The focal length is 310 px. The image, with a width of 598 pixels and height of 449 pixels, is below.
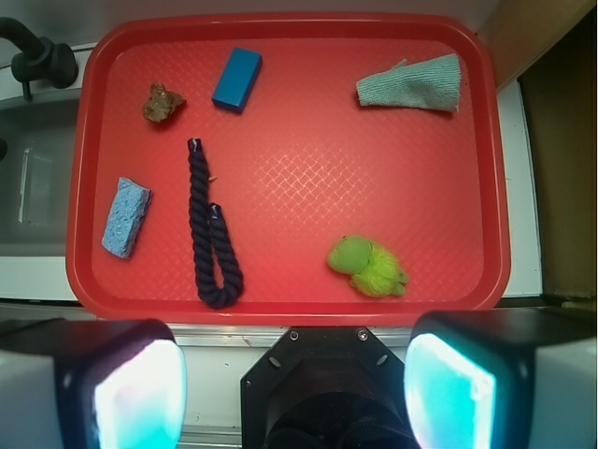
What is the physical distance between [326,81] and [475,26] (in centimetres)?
16.4

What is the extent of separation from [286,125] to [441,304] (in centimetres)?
21.3

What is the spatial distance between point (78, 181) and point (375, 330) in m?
0.31

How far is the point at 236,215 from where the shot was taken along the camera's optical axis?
0.28 metres

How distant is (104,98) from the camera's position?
0.998 ft

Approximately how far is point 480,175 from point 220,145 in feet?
0.80

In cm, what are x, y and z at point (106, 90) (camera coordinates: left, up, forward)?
(18.4, 14.3, 30.6)

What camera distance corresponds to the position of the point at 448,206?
0.908ft

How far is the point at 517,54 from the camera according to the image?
0.25 meters

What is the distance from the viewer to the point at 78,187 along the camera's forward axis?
0.28 m

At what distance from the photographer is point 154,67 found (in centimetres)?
30.6

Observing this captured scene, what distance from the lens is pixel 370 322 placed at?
255mm

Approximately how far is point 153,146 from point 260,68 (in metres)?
0.13

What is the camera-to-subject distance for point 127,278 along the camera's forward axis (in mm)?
284

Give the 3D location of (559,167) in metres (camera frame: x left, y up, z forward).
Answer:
(-0.245, 0.054, 0.253)

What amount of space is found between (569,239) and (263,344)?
0.931 feet

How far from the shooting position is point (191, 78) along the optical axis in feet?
0.99

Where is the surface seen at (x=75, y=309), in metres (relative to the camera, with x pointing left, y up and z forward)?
(0.205, -0.078, 0.290)
